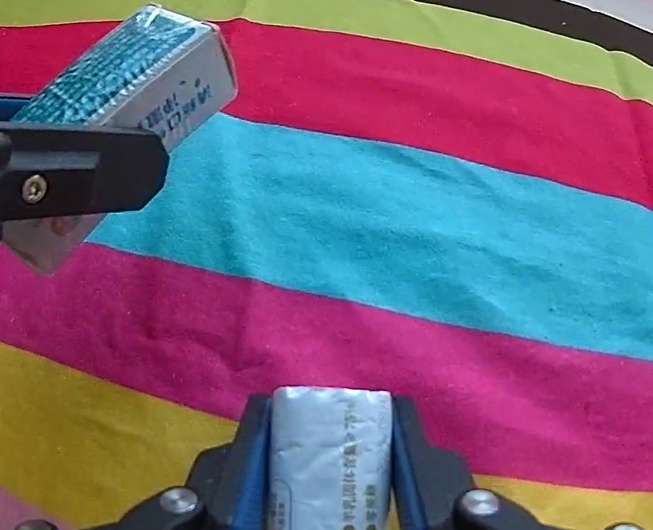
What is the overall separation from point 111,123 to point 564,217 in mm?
144

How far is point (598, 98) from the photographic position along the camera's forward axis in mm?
192

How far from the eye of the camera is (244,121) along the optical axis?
7.05 inches

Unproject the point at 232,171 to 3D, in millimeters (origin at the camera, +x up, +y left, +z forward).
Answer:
(32, 32, 167)

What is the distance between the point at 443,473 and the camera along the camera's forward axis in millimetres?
88

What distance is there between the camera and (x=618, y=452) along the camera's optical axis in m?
0.119

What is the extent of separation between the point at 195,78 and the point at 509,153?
0.118 m

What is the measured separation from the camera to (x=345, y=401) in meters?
0.101

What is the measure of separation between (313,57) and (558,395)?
162 mm

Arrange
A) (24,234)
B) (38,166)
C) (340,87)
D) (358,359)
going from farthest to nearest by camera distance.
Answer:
(340,87) > (358,359) > (24,234) > (38,166)

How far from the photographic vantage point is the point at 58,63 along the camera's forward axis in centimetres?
20.7

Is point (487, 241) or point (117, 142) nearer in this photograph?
point (117, 142)

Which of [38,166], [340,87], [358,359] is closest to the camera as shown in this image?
[38,166]

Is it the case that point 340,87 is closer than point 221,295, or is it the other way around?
point 221,295

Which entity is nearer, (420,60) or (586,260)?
(586,260)

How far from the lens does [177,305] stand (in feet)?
0.470

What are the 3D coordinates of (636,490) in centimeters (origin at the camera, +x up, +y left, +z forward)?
(-6.6, -9.1, 11.3)

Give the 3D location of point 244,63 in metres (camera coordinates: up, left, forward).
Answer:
(0.086, 0.035, 0.197)

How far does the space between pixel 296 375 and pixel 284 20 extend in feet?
0.551

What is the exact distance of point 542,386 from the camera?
0.426 feet

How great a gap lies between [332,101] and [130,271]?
0.099m

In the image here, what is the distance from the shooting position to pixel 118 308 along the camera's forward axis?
0.143 m

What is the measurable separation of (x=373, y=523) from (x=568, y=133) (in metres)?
0.164
